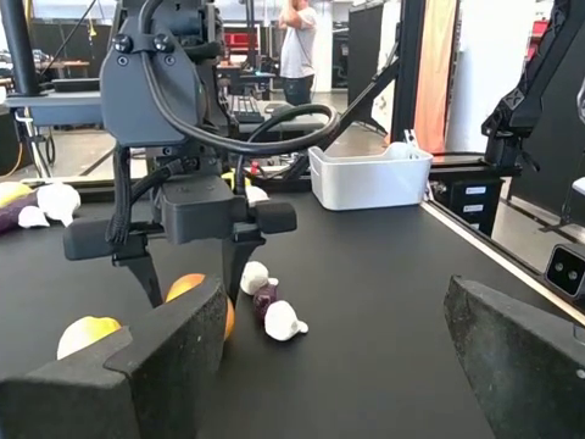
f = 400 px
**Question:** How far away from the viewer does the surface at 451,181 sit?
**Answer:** 81.9 centimeters

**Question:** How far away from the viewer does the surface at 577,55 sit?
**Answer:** 222.6 centimeters

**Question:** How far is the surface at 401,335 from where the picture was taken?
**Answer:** 36.0 centimeters

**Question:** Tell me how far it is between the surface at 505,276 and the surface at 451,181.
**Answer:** 40.2 centimeters

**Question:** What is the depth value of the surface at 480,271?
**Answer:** 46.7 centimeters

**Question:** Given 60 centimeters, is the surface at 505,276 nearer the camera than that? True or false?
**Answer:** true

